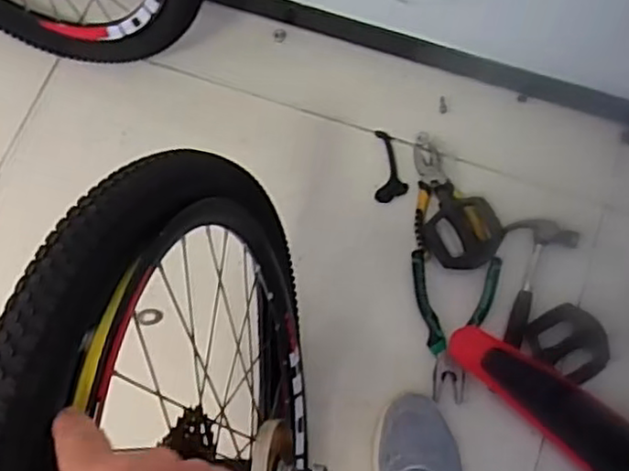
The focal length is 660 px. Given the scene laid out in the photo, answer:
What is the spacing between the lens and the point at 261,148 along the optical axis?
918 mm

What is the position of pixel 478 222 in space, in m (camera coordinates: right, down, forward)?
(0.205, -0.016, 0.820)

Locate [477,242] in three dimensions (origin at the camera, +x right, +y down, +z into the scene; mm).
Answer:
(203, 9, 818)

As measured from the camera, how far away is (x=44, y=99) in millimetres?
939

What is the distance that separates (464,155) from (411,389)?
12.19 inches

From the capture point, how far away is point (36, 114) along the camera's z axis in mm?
937

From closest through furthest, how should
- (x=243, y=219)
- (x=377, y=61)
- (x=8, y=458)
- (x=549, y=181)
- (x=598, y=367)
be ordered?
1. (x=8, y=458)
2. (x=243, y=219)
3. (x=598, y=367)
4. (x=549, y=181)
5. (x=377, y=61)

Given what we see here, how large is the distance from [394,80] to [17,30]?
0.53 metres

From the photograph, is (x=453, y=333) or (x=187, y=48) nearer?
(x=453, y=333)

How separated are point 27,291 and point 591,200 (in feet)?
2.24

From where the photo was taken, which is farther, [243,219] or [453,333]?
[453,333]

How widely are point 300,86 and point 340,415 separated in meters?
0.45

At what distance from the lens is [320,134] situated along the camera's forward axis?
0.91 meters

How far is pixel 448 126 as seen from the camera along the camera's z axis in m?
0.88

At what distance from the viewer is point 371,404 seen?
80.0cm

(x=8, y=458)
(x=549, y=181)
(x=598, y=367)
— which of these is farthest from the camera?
(x=549, y=181)

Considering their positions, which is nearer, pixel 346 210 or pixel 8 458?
pixel 8 458

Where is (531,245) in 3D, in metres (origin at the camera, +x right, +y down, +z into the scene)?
(0.271, 0.013, 0.816)

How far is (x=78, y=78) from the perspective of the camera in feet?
3.07

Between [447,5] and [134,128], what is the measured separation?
45.5 centimetres

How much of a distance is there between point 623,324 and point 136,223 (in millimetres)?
601

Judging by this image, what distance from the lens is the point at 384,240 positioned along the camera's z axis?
32.99 inches

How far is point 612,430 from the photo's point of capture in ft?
2.39
